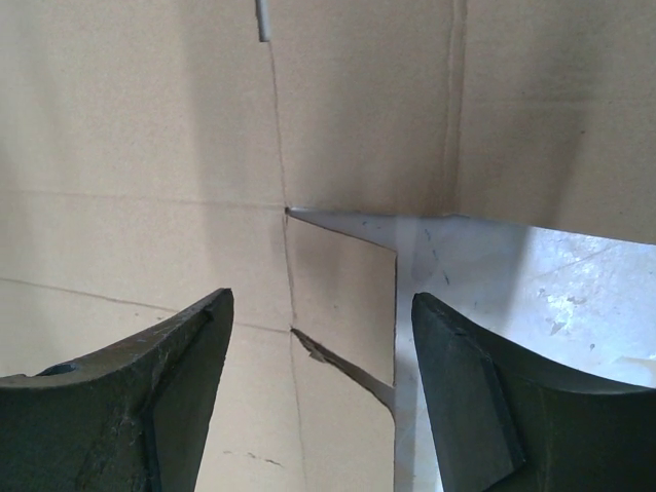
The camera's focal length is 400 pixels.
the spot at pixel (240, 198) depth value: 17.0 centimeters
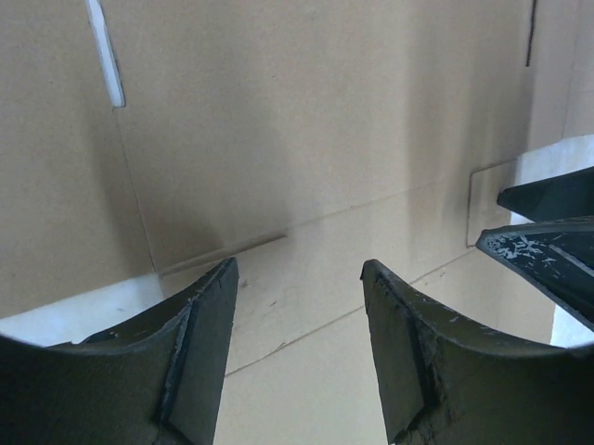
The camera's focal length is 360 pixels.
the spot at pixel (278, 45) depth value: 14.5 centimeters
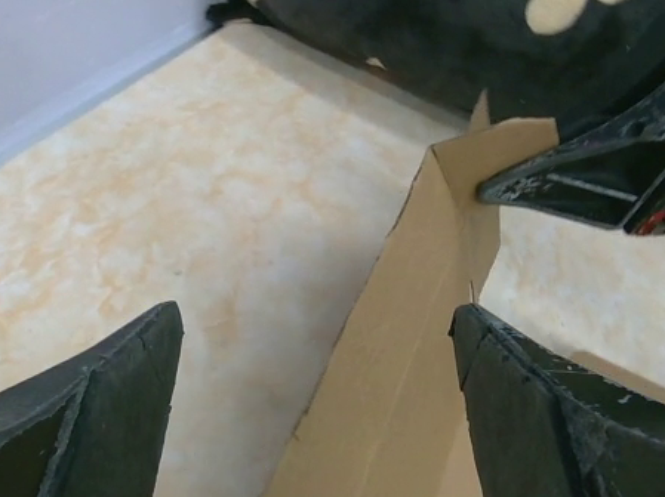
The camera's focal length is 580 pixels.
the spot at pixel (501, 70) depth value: 54.8 centimeters
